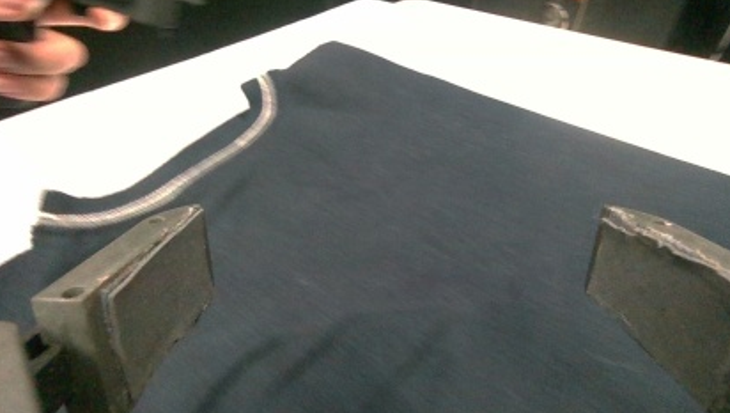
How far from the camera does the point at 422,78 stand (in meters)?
0.313

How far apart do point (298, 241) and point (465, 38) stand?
325mm

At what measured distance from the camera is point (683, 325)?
0.219 ft

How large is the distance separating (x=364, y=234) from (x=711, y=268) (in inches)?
6.09

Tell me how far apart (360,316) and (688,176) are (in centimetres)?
19.6

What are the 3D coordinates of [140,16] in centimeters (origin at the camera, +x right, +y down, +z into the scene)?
(-11.8, -10.0, 20.1)

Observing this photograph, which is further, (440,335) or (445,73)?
(445,73)

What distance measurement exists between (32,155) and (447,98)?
0.326m

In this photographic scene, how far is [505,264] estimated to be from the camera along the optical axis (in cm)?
18.6

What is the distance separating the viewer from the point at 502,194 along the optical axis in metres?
0.221

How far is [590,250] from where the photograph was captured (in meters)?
0.188

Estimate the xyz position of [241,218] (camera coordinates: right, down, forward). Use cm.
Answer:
(-7.1, 0.7, 22.1)

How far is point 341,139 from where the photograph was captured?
274mm

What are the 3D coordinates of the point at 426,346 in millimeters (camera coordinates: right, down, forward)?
(25, 57, 156)

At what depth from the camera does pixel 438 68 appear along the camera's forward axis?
1.194 ft

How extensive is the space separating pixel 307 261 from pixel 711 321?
0.157 metres

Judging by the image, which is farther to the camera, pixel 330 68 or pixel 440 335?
pixel 330 68

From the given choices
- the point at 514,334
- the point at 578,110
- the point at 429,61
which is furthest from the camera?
the point at 429,61

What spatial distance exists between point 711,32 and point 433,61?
4.885 feet

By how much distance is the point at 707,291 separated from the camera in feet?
0.206

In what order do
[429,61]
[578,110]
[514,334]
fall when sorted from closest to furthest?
1. [514,334]
2. [578,110]
3. [429,61]

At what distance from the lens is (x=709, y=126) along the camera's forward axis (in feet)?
0.894

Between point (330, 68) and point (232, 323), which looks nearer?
point (232, 323)
